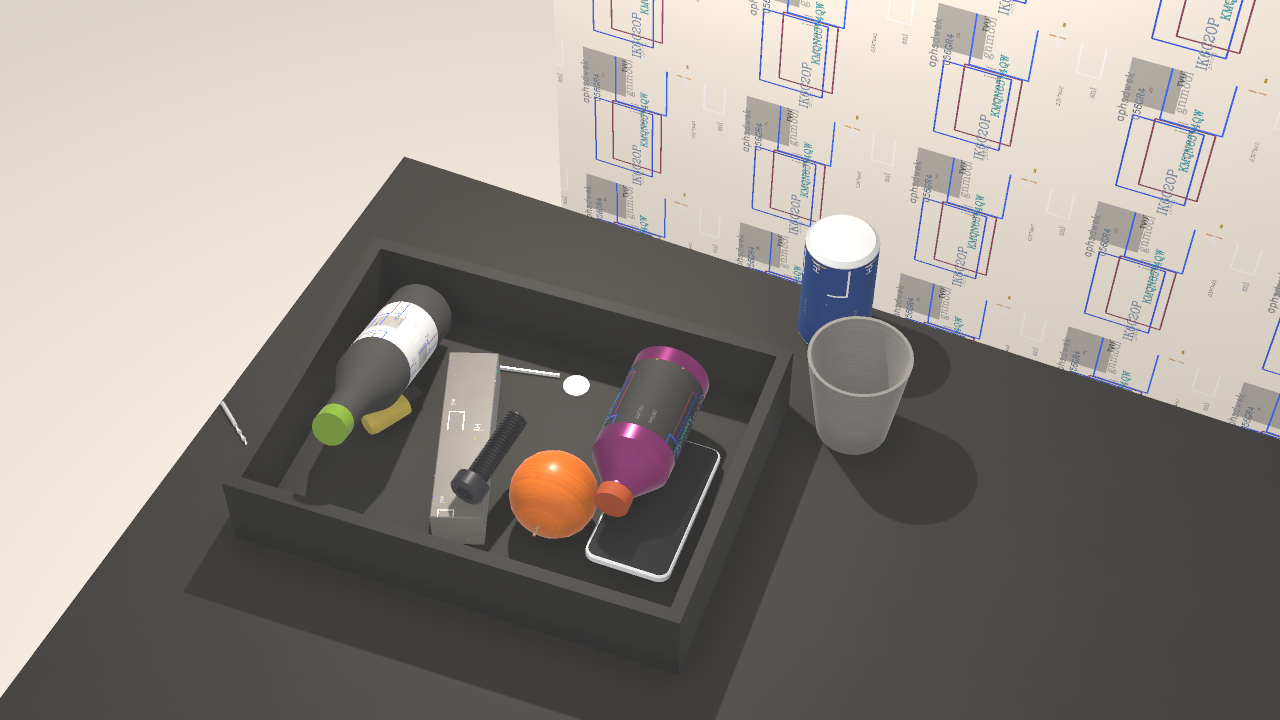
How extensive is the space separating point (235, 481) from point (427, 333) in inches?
8.81

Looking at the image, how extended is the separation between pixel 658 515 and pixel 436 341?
0.869 feet

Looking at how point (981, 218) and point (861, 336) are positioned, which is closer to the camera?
point (861, 336)

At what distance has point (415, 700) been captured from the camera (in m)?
1.67

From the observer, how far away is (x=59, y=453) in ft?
8.58

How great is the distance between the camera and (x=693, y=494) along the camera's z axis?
5.830ft

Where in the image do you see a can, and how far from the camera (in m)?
(837, 272), 1.821 m

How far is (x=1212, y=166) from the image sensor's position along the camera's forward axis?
2.13 meters

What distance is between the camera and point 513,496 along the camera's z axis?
1736mm

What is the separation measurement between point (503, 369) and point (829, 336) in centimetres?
30.1

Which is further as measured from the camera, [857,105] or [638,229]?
[638,229]

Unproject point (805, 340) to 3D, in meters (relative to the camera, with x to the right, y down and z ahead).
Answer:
(0.152, -0.018, 1.911)

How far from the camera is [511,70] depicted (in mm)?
3081

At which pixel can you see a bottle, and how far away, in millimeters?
(647, 426), 1735 millimeters

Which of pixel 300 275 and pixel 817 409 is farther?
pixel 300 275

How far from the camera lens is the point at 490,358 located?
1.85 meters

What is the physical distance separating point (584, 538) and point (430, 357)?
0.814 feet

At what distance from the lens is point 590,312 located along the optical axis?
185.3 centimetres

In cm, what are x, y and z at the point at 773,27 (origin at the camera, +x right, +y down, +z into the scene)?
(14.4, -35.8, 224.2)
